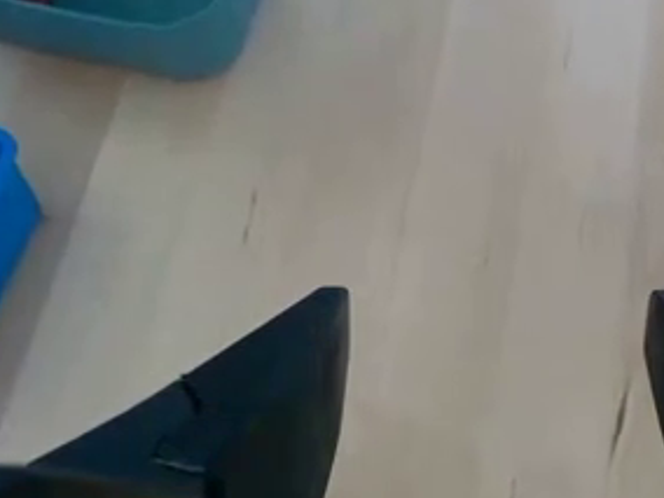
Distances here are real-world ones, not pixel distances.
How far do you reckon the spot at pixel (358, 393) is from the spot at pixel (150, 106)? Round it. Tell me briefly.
Approximately 16 cm.

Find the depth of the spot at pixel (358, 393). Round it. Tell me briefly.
31 cm, roughly.

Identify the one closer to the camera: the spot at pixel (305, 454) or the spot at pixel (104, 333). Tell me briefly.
I'd say the spot at pixel (305, 454).

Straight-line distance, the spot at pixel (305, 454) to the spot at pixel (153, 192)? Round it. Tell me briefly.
approx 27 cm

